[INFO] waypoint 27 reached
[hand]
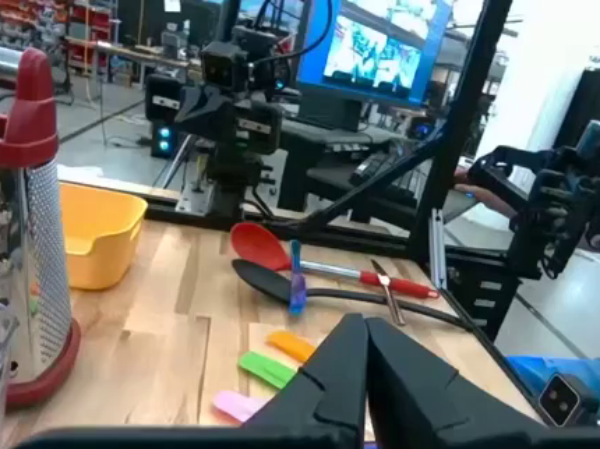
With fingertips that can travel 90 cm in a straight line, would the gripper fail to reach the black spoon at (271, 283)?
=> nope
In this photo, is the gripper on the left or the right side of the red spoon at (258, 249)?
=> right
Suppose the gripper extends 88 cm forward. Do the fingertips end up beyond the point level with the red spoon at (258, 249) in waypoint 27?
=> yep
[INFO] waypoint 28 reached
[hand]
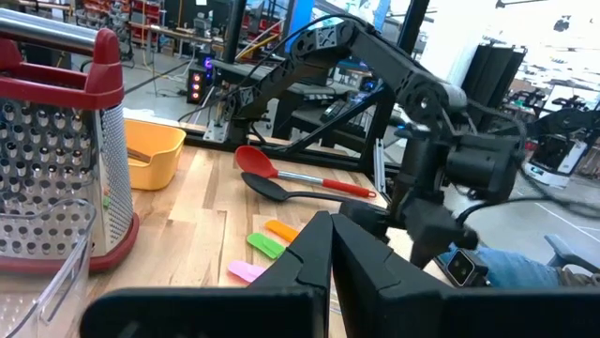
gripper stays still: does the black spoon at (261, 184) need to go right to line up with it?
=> yep
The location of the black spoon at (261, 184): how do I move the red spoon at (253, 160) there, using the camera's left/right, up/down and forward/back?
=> right 2 cm, down 4 cm, back 5 cm
